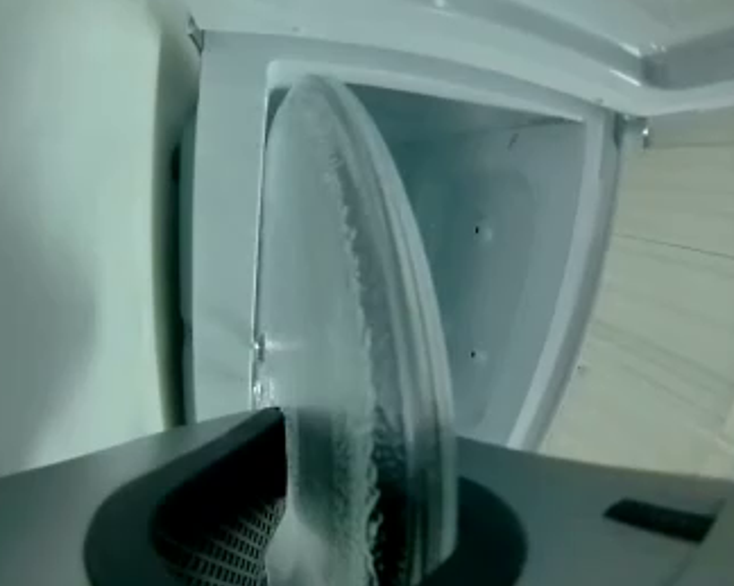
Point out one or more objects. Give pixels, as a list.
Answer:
- plate (350, 351)

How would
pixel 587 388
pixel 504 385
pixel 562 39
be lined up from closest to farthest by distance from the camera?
pixel 562 39 → pixel 504 385 → pixel 587 388

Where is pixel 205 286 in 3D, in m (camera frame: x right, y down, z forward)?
(-0.066, -0.002, 0.131)

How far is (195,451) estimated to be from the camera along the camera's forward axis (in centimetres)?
7.6

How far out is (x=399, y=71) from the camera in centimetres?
12.7

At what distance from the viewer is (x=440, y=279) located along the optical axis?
357mm

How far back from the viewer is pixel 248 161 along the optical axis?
120mm

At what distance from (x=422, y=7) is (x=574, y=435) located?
9.844ft

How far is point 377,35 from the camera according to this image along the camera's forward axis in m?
0.103

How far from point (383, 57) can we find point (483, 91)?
5.5 cm

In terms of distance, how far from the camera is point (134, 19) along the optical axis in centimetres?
6.9

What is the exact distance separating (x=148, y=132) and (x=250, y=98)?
0.041 metres

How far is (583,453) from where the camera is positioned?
2295mm

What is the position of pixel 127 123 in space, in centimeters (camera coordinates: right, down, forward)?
(-7.5, -5.4, 8.3)

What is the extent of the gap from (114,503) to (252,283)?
0.319ft

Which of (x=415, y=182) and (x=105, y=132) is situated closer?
(x=105, y=132)

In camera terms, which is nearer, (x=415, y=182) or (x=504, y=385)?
(x=504, y=385)

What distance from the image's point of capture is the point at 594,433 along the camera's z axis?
2225mm
